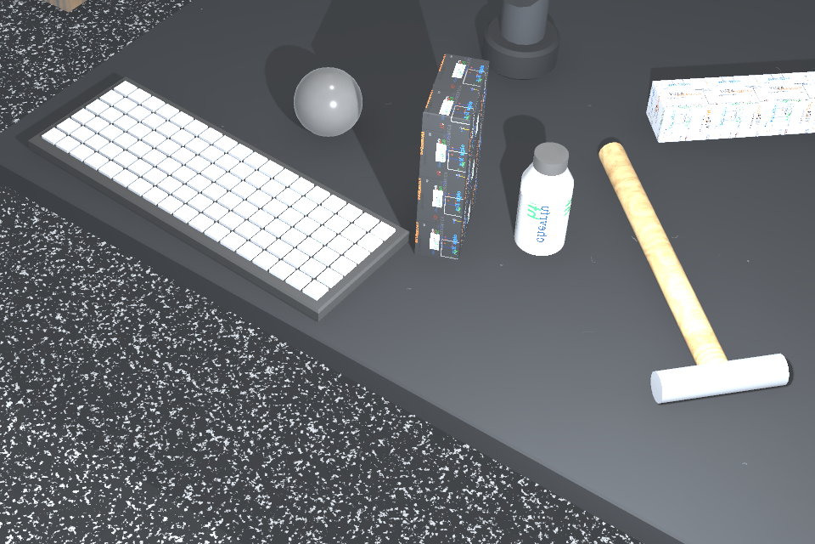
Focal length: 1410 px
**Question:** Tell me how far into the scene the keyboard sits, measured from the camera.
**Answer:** Looks like 1.3 meters.

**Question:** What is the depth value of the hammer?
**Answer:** 1.2 meters or so.

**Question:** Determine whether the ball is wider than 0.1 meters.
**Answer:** No

